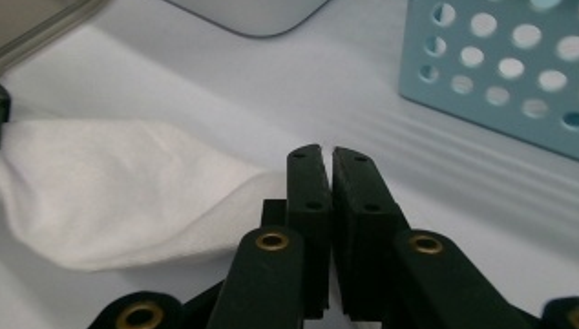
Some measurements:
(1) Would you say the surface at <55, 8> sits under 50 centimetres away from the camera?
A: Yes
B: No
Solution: A: Yes
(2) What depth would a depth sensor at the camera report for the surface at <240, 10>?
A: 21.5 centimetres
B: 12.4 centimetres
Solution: A: 21.5 centimetres
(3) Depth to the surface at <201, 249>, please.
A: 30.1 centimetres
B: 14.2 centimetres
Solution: B: 14.2 centimetres
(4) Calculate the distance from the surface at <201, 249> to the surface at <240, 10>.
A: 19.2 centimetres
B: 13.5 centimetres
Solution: B: 13.5 centimetres
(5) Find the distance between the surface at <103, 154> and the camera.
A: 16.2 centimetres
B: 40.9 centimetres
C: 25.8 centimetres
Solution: A: 16.2 centimetres
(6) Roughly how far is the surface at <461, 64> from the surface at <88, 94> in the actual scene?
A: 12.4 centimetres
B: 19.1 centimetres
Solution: B: 19.1 centimetres
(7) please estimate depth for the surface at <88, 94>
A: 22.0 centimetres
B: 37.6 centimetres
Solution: A: 22.0 centimetres
